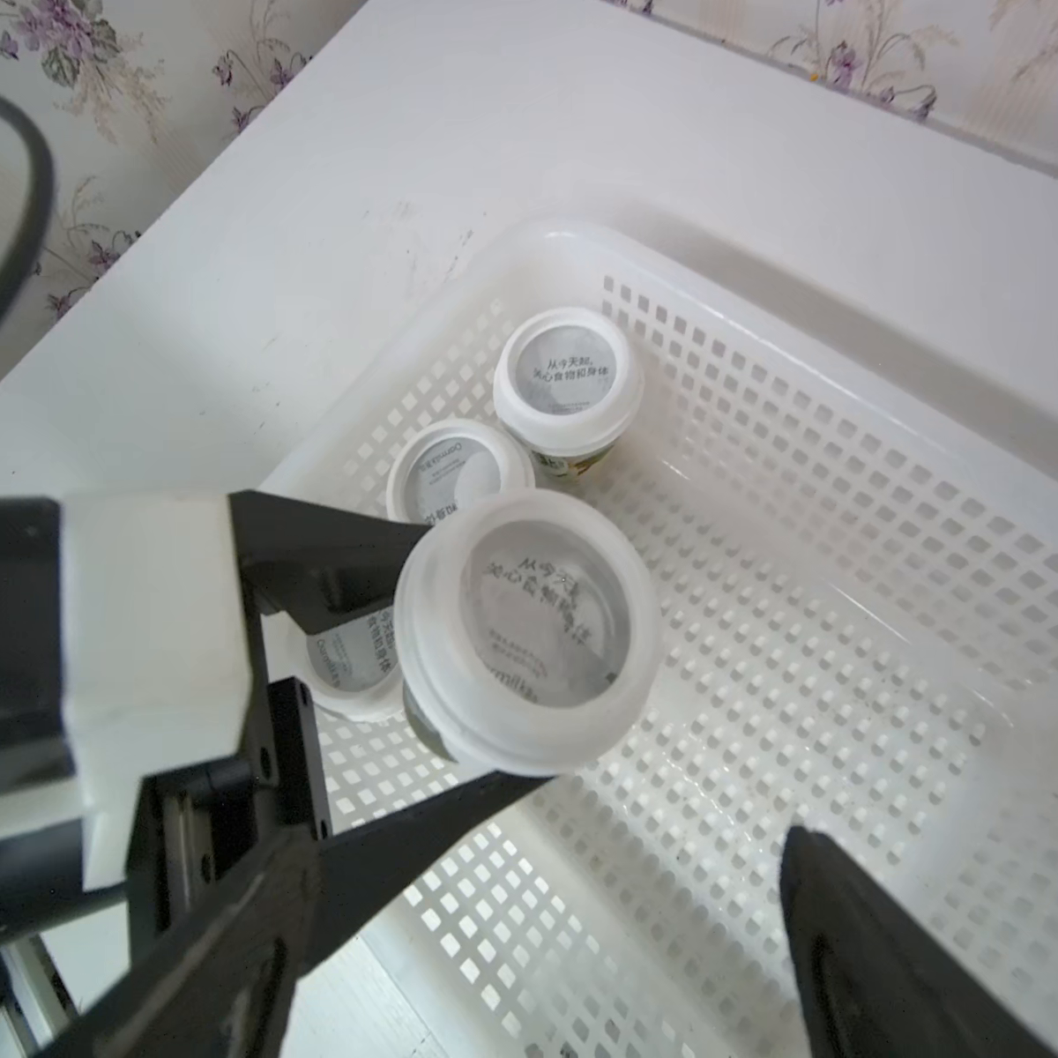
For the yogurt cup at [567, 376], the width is 7.0 cm.
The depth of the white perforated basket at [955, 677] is 28.5 cm.
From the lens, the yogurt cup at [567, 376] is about 28.5 cm away.
